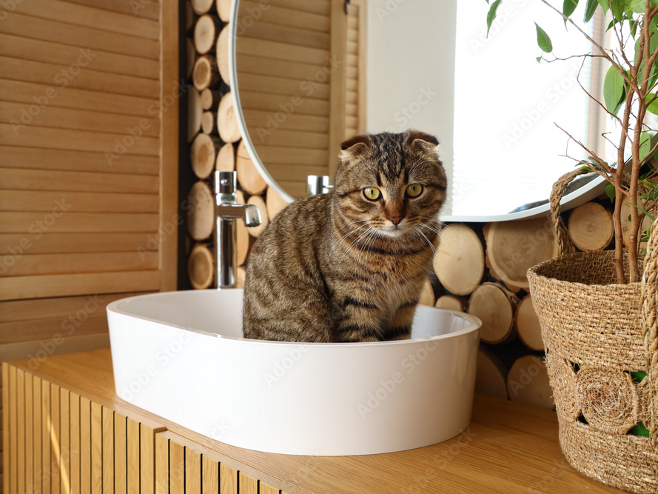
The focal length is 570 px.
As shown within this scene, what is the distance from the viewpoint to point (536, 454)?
0.84m

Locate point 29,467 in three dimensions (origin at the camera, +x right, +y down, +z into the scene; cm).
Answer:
(-66, 49, 129)

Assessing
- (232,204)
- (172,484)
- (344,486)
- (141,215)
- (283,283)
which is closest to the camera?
(344,486)

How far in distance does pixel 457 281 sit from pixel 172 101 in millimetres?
1101

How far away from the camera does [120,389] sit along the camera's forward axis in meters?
1.12

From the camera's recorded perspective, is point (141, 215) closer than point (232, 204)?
No

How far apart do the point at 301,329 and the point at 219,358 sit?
187mm

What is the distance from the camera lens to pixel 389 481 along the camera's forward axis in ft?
2.50

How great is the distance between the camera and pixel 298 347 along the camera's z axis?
0.83 m

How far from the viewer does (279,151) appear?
1.56m

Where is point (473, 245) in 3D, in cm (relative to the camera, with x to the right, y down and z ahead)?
(29, 0, 115)

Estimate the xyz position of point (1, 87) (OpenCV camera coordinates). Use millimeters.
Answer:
(-840, -411, 1496)

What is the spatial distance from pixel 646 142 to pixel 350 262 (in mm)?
485

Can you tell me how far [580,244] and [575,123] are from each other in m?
0.21

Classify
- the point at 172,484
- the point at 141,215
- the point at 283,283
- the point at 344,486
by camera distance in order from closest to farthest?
the point at 344,486
the point at 172,484
the point at 283,283
the point at 141,215

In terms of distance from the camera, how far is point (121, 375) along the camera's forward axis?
1106 mm

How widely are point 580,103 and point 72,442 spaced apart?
114 centimetres

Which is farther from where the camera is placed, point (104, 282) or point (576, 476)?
point (104, 282)

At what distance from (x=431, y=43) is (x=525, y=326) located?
0.59 meters

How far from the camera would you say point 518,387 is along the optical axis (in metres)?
1.10

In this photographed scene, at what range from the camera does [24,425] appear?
131 centimetres

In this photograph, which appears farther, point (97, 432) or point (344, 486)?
point (97, 432)

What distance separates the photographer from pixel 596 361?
2.27ft
